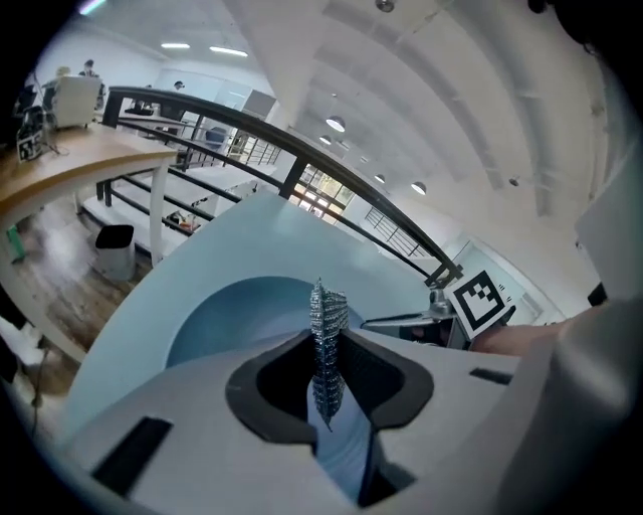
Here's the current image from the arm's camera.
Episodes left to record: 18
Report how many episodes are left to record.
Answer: There are 18 episodes left to record.
Give the depth of the spot at pixel (426, 319) relative to the camera. (in millimetres) Reply in plain English.
Answer: It's about 166 mm away.
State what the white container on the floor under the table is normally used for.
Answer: Holding rubbish
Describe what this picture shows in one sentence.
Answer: A gripper holds a silvery, bristly object over a pale blue surface in a bright office with a dark railing, a wooden-topped table and a white bin.
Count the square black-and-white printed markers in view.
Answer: There is one square black-and-white marker.
Which one's further back, the spot at pixel (349, 148) or the scrubber at (328, 321)? Reply in plain English.
Answer: It would be the spot at pixel (349, 148).
